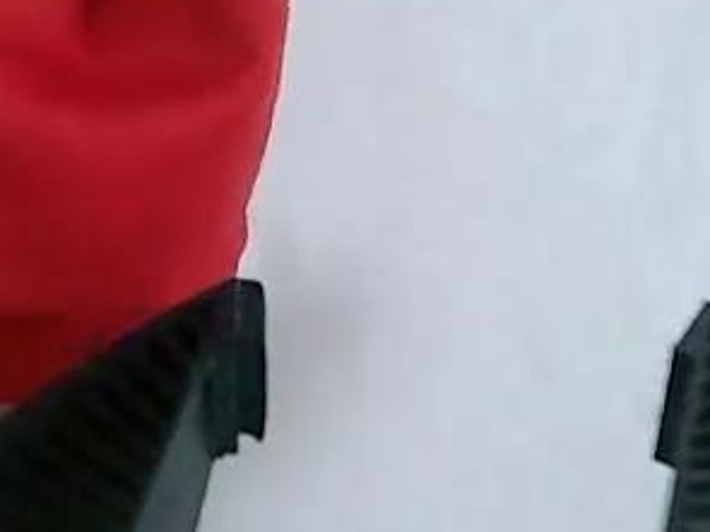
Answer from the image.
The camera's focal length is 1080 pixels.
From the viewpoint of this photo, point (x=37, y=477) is 9.8 centimetres away.
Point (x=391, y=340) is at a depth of 18.5 centimetres.
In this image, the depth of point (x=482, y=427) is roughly 18.3 centimetres.
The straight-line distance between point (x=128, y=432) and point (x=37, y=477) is 1.0 centimetres.
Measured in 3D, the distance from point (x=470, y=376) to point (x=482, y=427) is 0.8 centimetres.
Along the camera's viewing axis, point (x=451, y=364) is 18.5 centimetres out.
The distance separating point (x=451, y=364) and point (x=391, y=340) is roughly 1.1 centimetres.
